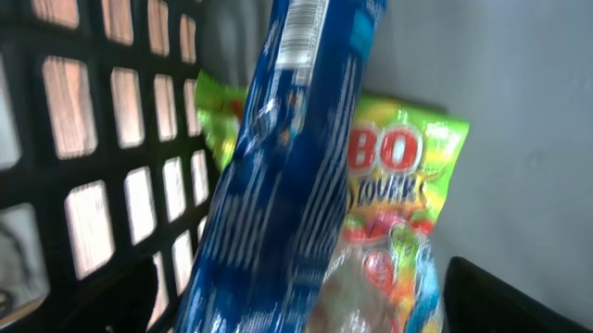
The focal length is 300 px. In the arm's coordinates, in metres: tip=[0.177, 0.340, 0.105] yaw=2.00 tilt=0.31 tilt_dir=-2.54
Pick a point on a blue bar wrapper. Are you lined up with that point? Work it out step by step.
Blue bar wrapper: pixel (279, 202)
Where the gripper would land: (298, 245)
Error right in the image ≈ -0.007 m
Error up in the image ≈ 0.018 m
Image right, in the arm's axes = (cos(yaw), sin(yaw)) = (cos(2.00), sin(2.00)) = (-0.416, 0.909)
Image up, in the arm's axes = (-sin(yaw), cos(yaw)) = (-0.909, -0.416)
Move = error right · image right + error up · image up = -0.007 · (-0.416, 0.909) + 0.018 · (-0.909, -0.416) = (-0.013, -0.014) m
New position = tip + move = (0.177, 0.340) + (-0.013, -0.014) = (0.164, 0.326) m
Length of the move = √((-0.013)² + (-0.014)²) = 0.019 m
Lined up (within 0.02 m)? 0.019 < 0.02, so yes
